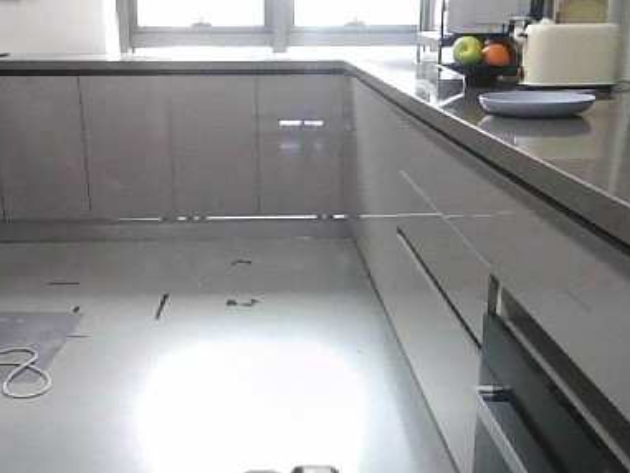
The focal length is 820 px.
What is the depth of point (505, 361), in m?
1.386
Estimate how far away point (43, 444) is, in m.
2.056
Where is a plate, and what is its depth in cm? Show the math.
Position in the image: (536, 101)
Opposite edges: (480, 105), (591, 105)
Size in pixels = 591 - 480 = 111 px
Real size: about 21.1 cm
Distance from the camera = focal length * real size / size in pixels = 820 * 21.1 / 111 = 155.9 cm
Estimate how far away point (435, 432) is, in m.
2.096
